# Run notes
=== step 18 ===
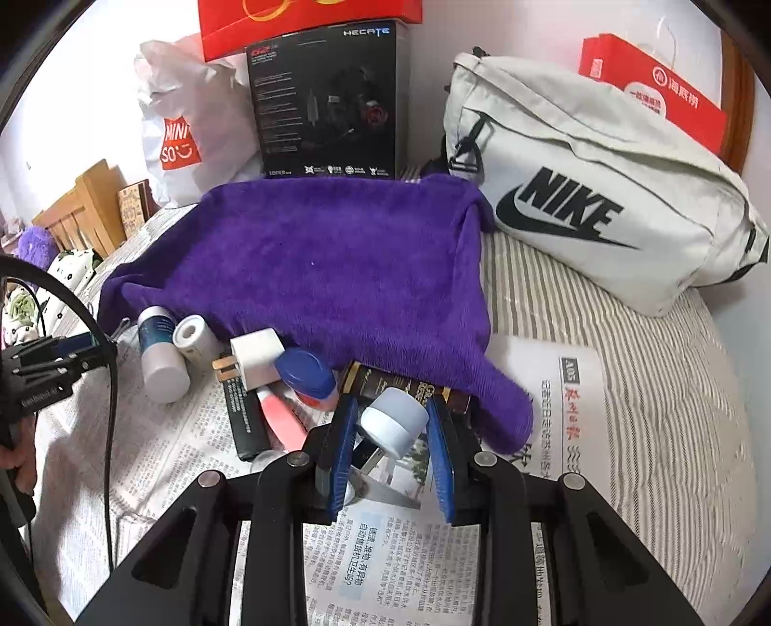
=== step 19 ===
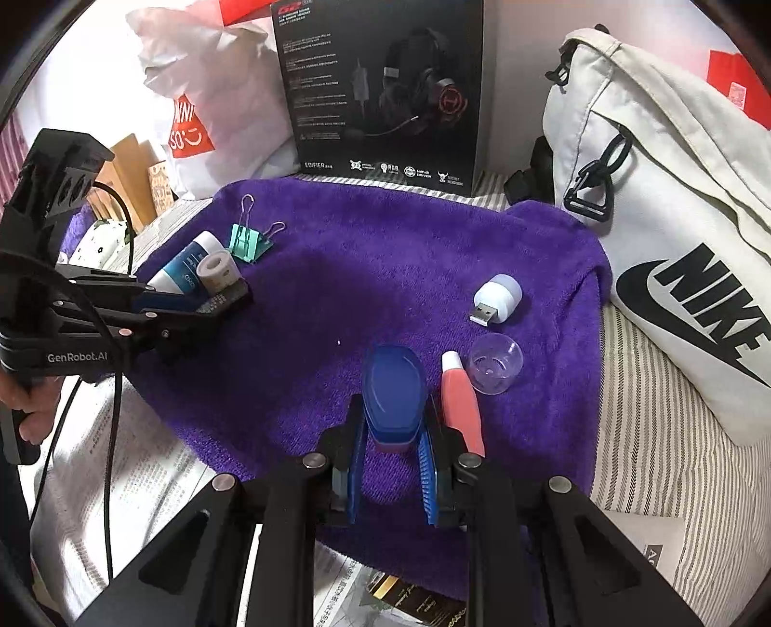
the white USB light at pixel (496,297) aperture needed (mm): 23
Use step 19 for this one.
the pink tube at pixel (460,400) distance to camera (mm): 132
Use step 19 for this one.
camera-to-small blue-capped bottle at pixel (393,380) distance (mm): 100
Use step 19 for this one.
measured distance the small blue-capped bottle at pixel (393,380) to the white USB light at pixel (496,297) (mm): 89
